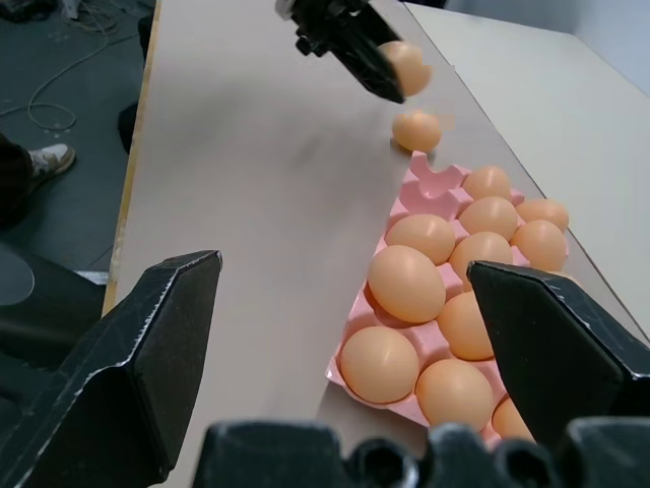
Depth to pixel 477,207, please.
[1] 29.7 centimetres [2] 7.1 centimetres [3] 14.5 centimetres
[1]
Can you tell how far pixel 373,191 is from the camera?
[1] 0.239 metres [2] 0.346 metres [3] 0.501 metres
[2]
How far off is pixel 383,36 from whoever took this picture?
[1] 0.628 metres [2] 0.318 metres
[2]
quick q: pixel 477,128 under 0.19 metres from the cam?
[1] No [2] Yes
[1]
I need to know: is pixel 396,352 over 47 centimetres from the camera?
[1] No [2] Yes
[1]
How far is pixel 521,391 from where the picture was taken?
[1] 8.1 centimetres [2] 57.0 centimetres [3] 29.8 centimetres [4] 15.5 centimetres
[1]
